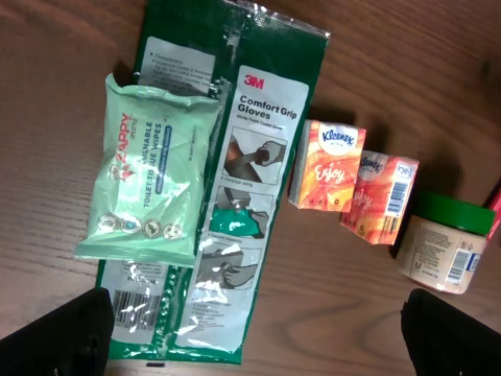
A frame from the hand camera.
> A speaker who always confuses left and right asks for 'the right one' of the jar at (x=444, y=243) and the green glove pack at (x=228, y=51) in this picture. Which do they actually want, the green glove pack at (x=228, y=51) or the jar at (x=444, y=243)?
the green glove pack
> Sweeping upward from the bottom border of the picture, would the jar at (x=444, y=243) be reached before the barcode at (x=135, y=306)?
no
> Leave the leftmost of the two items and take the other. Which one gets taken, the green glove pack at (x=228, y=51) or the barcode at (x=135, y=306)?
the green glove pack
> If the jar at (x=444, y=243) were nudged slightly rightward in the image, would it get farther sideways from the barcode at (x=135, y=306)?
yes
